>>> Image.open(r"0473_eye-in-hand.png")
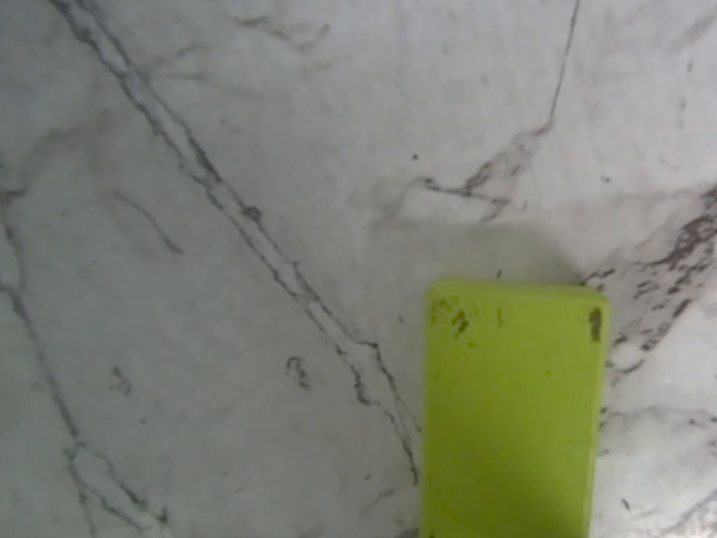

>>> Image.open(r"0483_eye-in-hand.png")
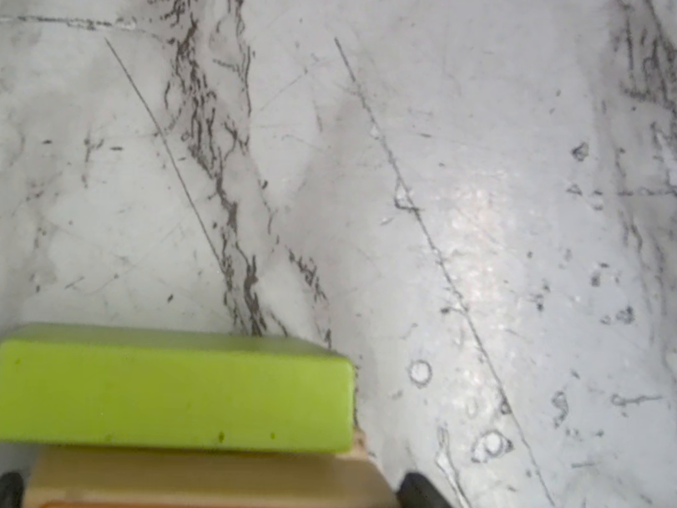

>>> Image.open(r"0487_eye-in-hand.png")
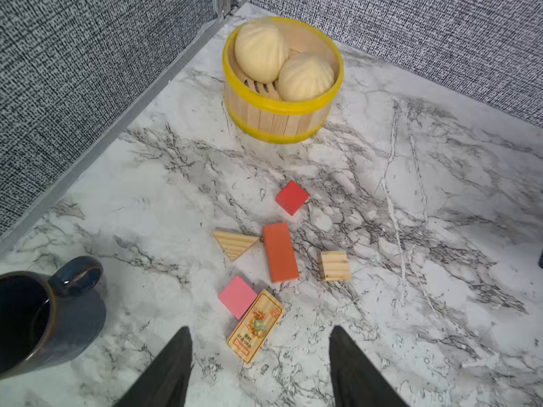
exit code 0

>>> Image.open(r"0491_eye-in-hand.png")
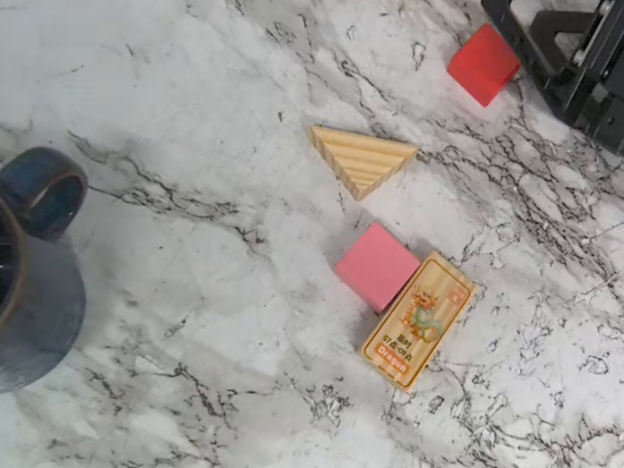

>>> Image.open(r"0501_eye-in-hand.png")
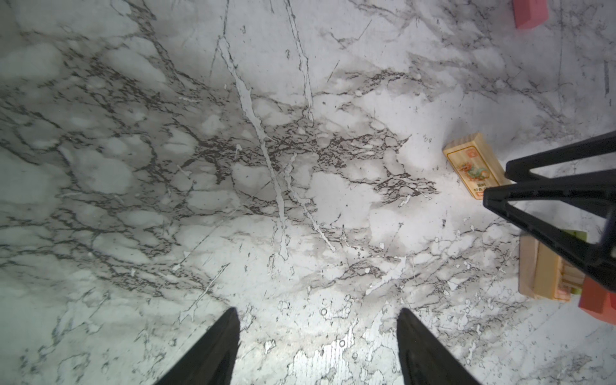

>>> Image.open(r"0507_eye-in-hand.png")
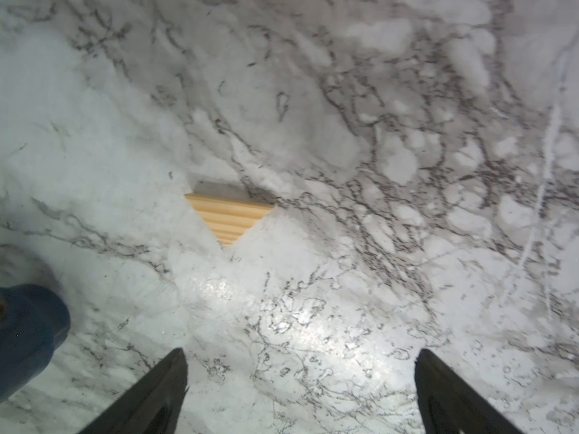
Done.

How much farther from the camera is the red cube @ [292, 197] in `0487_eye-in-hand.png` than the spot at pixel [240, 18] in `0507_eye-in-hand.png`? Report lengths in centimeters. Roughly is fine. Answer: 13 cm.
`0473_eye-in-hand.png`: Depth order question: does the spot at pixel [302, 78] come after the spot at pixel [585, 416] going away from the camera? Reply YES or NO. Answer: YES.
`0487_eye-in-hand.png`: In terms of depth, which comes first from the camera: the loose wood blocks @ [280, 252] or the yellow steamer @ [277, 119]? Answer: The loose wood blocks.
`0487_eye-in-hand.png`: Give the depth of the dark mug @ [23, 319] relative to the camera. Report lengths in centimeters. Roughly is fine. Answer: 18 cm.
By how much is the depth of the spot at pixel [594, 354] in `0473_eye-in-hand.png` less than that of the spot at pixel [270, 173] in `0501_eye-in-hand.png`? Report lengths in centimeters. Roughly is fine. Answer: 9 cm.
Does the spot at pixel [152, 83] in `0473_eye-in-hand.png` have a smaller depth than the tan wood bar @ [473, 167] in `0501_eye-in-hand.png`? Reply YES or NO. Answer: YES.
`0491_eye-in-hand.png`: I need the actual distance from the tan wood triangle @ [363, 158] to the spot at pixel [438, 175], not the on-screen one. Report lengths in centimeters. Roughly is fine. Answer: 4 cm.
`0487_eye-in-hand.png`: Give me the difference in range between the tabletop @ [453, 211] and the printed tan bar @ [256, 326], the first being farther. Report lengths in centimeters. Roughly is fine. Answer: 10 cm.
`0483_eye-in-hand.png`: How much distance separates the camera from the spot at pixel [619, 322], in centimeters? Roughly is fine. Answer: 16 cm.
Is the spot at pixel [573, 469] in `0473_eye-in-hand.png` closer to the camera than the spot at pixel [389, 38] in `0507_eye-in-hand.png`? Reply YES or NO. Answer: YES.
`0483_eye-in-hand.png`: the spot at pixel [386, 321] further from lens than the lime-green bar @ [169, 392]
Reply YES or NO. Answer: YES.
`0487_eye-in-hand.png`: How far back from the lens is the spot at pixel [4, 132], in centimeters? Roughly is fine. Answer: 24 cm.
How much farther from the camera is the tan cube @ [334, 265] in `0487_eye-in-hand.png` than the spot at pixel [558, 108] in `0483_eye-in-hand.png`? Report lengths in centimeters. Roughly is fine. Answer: 10 cm.
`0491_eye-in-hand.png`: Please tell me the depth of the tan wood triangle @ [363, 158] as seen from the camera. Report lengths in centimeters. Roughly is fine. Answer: 30 cm.
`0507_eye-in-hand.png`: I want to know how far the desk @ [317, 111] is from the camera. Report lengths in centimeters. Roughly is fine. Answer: 16 cm.
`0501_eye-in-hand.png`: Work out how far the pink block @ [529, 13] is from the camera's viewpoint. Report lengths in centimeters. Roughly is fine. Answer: 23 cm.
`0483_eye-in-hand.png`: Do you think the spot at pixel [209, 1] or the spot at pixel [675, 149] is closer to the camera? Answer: The spot at pixel [209, 1].
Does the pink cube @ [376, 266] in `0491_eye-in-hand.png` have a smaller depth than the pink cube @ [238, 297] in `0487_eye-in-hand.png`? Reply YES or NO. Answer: NO.
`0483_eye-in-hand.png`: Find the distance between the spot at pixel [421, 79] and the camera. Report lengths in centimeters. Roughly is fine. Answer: 14 cm.
